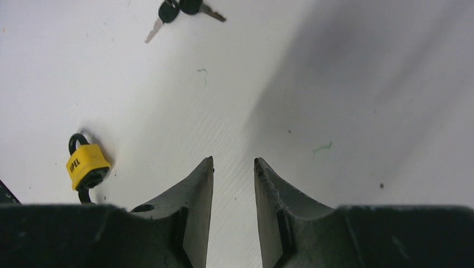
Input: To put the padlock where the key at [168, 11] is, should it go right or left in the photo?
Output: Right.
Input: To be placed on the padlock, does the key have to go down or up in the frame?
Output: Down.
